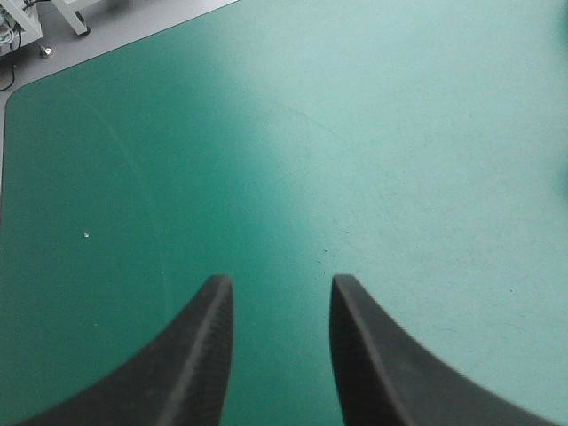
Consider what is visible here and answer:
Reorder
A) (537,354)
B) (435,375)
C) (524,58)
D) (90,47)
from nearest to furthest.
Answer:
(435,375) < (537,354) < (524,58) < (90,47)

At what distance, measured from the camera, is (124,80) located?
63.6 cm

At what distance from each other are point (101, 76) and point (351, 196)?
0.421 metres

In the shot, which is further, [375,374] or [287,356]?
[287,356]

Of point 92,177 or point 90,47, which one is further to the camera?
point 90,47

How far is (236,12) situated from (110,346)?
48.3 cm

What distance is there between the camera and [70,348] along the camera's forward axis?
454 millimetres

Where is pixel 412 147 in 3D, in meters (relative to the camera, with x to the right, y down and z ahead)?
(0.144, -0.047, 0.482)

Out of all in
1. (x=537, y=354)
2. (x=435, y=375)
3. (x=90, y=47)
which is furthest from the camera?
(x=90, y=47)

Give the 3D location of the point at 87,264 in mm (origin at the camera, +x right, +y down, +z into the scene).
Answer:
(-217, 83, 497)

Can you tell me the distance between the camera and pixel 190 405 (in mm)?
70

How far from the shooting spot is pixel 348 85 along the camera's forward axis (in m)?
0.542

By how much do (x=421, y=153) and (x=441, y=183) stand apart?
1.62 inches

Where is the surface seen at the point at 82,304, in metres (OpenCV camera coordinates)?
(-0.212, 0.122, 0.474)

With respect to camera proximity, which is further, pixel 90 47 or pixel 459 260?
pixel 90 47

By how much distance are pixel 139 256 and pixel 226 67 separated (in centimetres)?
28.1

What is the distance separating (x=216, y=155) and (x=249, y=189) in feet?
0.222

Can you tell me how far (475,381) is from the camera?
14.35 inches

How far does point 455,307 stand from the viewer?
0.394 meters

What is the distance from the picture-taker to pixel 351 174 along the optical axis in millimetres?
482

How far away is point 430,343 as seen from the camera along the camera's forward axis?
38.4cm

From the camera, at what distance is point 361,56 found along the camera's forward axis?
561 millimetres

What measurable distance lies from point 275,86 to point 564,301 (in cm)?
38.8
